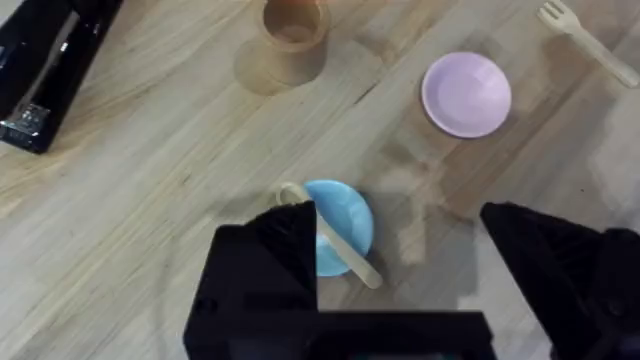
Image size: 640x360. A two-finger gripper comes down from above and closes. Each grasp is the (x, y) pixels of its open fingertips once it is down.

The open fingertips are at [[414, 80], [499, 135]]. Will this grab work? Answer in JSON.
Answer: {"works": true}

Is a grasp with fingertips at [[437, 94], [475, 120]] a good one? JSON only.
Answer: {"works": false, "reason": "too_narrow"}

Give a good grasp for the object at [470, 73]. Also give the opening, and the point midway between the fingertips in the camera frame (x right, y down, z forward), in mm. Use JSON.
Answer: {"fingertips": [[426, 63], [498, 133]], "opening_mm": 90, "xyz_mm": [132, -78, 331]}

